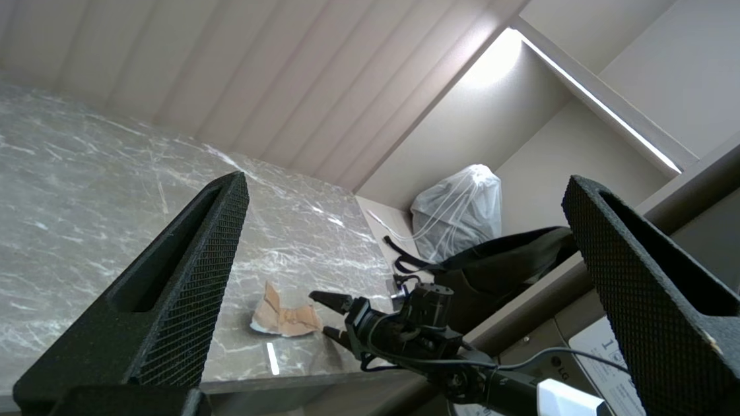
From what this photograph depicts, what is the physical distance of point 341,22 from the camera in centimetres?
77.5

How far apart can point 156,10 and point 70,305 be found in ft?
1.46

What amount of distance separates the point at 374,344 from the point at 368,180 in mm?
583

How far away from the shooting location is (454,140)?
44.59 inches

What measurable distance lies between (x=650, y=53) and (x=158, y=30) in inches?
43.05

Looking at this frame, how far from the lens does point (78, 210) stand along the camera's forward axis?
0.56 m

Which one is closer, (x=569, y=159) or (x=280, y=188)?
(x=280, y=188)

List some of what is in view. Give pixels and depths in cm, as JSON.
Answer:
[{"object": "scrap", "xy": [285, 318], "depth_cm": 66.9}]

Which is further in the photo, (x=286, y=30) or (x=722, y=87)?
(x=722, y=87)

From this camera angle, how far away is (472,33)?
914 mm

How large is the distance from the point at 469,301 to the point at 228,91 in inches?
25.49

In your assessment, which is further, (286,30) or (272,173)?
(272,173)

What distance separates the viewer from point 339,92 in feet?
2.92

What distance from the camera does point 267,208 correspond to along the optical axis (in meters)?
0.84

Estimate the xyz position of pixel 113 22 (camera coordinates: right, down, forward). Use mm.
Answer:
(-384, -278, 635)

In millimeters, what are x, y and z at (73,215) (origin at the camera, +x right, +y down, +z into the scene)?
(-383, 9, 549)

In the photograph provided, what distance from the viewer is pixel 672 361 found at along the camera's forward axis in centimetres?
7.6

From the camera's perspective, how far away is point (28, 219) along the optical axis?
50.6 cm
